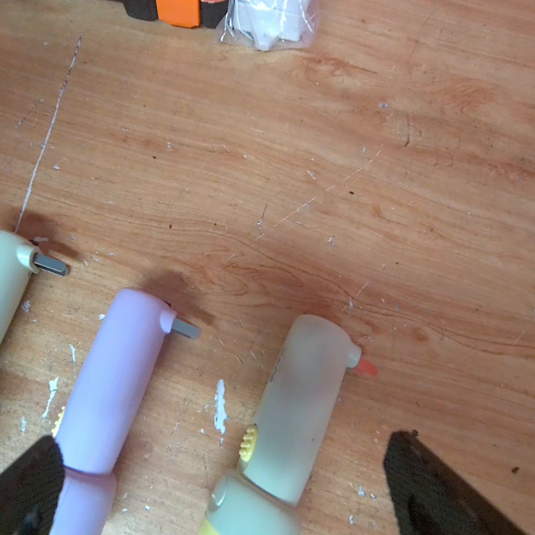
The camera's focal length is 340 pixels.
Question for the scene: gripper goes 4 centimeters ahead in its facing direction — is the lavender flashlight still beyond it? Yes.
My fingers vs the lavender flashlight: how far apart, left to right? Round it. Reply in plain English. 5 centimeters to the left or so.
